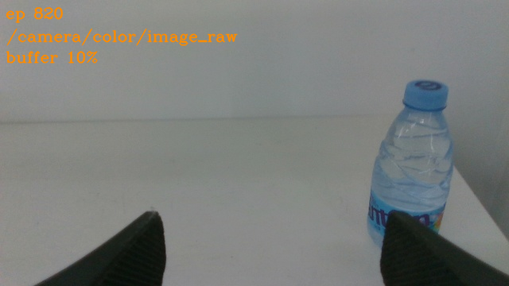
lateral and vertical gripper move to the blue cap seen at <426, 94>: right by 12 cm; up by 1 cm
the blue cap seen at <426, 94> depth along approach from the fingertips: 17 cm
